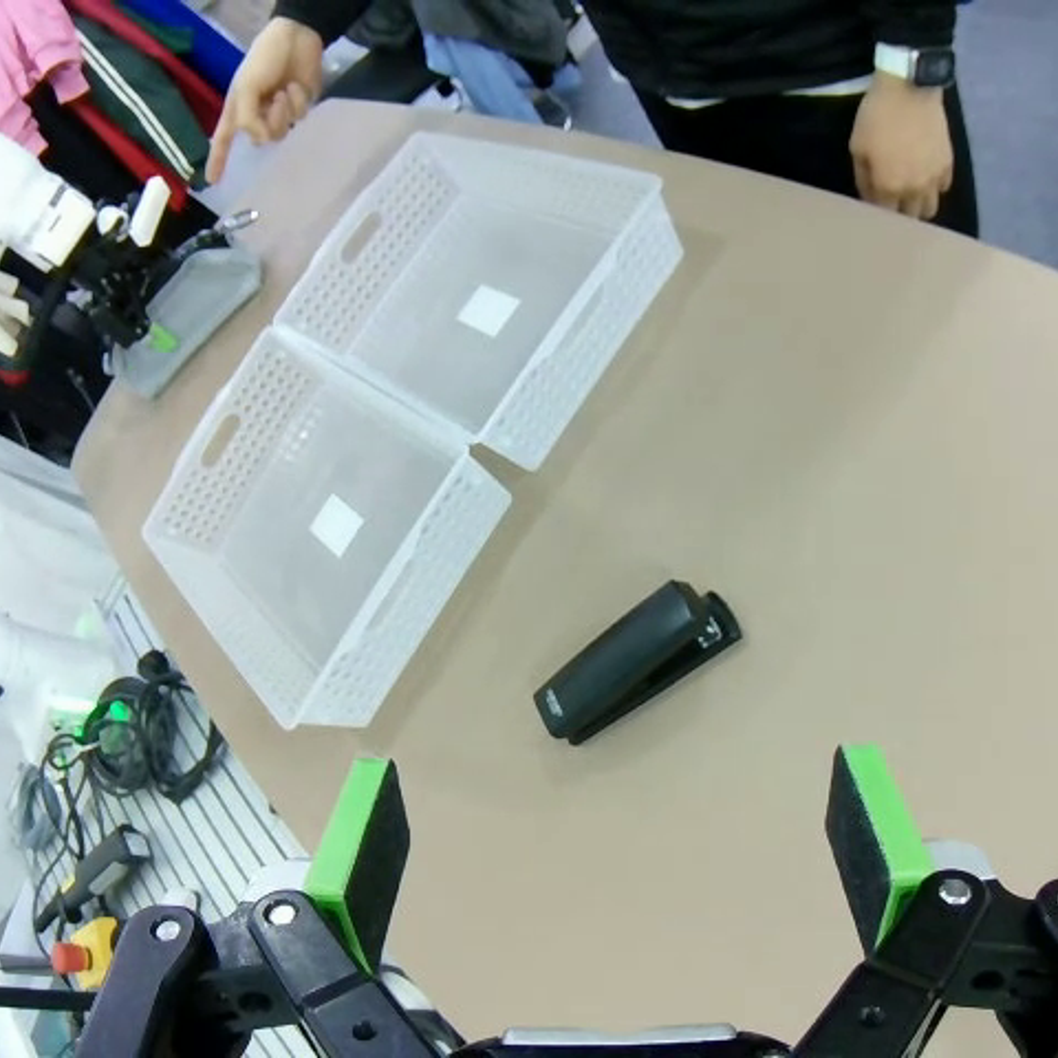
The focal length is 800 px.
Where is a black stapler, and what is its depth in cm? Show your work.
Pixel: (675, 629)
Edges: (543, 718), (721, 599)
Size in the image = √((721 − 543)² + (718 − 599)²) = 214 px
Actual size ≈ 11.9 cm
Distance from the camera = focal length × actual size / size in the image = 800 × 11.9 / 214 = 44.5 cm
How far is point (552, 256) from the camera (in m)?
0.604
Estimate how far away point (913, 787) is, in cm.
37.4
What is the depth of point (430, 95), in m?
2.162
